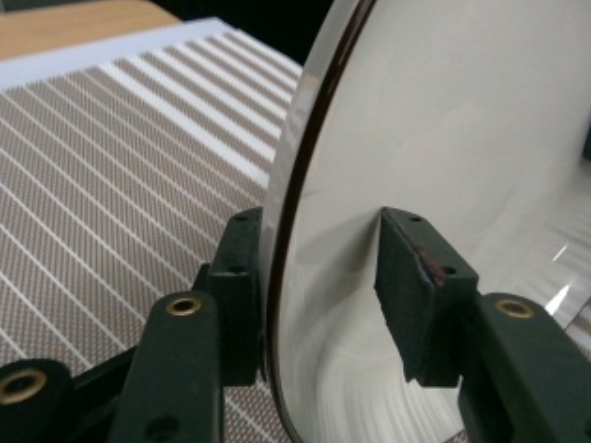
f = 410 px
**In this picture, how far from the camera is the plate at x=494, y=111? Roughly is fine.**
12 cm

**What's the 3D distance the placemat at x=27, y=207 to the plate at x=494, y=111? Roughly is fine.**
19 cm

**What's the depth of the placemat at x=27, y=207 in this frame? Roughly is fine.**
18 cm

